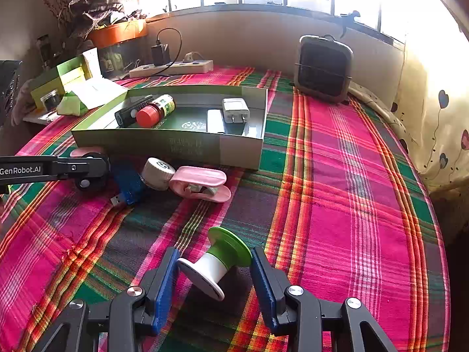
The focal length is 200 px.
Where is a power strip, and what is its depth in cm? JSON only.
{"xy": [171, 68], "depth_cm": 46.5}
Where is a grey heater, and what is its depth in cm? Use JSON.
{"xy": [324, 68], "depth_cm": 28.1}
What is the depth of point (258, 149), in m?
0.17
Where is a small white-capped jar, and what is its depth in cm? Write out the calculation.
Pixel: (158, 173)
Opposite edges: (142, 168), (170, 180)
Apparent span = √((170 − 142)² + (180 − 168)²) = 30 px
Real span ≈ 2.6 cm
Distance from the camera = focal length × real span / apparent span = 200 × 2.6 / 30 = 17.3 cm
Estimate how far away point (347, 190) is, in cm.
16.8
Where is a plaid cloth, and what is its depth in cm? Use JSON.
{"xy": [345, 211], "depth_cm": 15.2}
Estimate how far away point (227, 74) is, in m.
0.44
